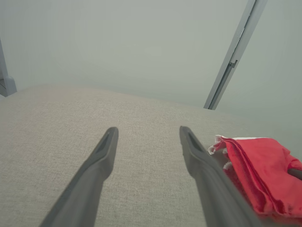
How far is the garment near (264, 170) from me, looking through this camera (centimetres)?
21 cm

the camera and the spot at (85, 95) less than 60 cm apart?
Yes

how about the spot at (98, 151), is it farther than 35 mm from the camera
Yes

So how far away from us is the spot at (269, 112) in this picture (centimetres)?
84 cm

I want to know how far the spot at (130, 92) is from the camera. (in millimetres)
766 mm

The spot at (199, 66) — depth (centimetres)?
72 cm

